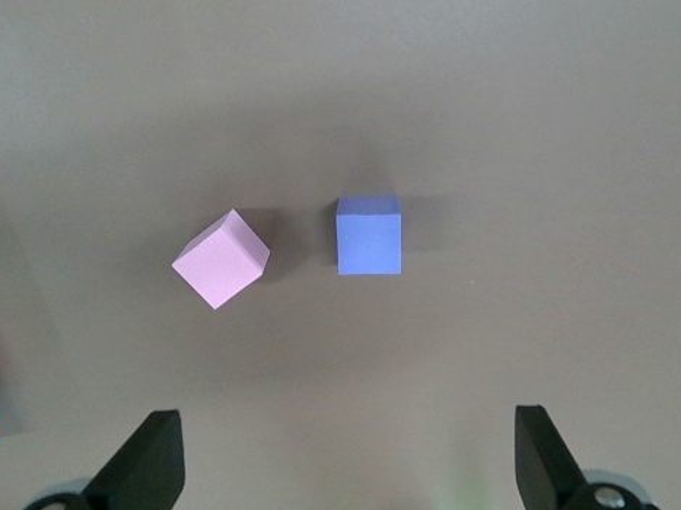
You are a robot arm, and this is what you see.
Input: Measured side to side, is the pink block at <226, 257> larger than 200mm?
A. Yes B. No
Output: B.
Input: Grasp planning: width of the light blue block at <369, 220>?
A. 118mm B. 58mm
Output: B.
Input: Find the real distance, not the image one, between the pink block at <226, 257> and the light blue block at <369, 220>.
A. 95mm B. 66mm C. 45mm D. 137mm
Output: D.
